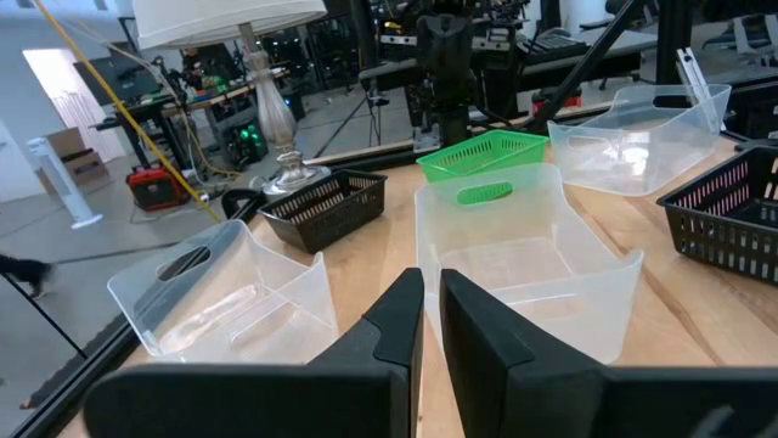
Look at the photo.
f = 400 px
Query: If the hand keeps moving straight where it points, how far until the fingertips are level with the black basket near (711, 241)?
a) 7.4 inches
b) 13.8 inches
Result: a)
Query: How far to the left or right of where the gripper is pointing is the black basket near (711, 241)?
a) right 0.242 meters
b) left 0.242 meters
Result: a)
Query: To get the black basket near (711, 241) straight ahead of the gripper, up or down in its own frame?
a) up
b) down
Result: b)
